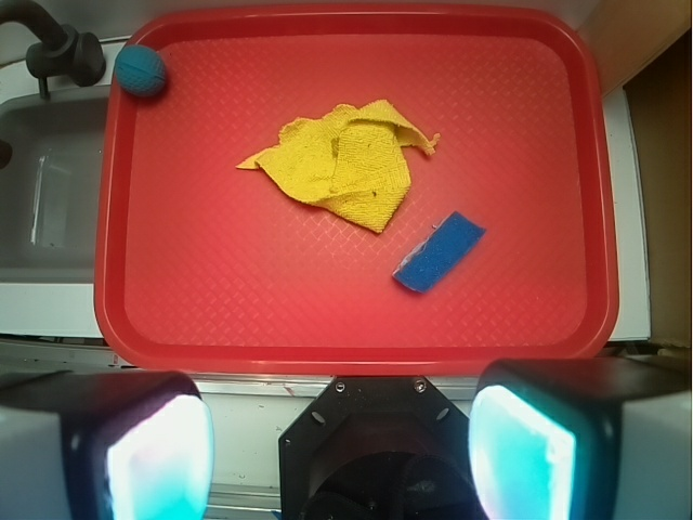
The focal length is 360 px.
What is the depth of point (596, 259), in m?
0.29
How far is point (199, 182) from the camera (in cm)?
31.5
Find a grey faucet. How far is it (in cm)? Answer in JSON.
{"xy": [49, 49], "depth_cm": 28.1}
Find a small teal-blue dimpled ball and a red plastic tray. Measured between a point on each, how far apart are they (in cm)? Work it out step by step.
Small teal-blue dimpled ball: at (142, 70), depth ≈ 30.1 cm
Red plastic tray: at (356, 351), depth ≈ 29.5 cm
Difference across the image ≈ 30.7 cm
Depth difference = 30.1 − 29.5 = 0.6 cm
Straight-line distance = √(difference across the image² + depth difference²) = √(30.7² + 0.6²) = 30.7 cm
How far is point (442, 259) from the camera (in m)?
0.30
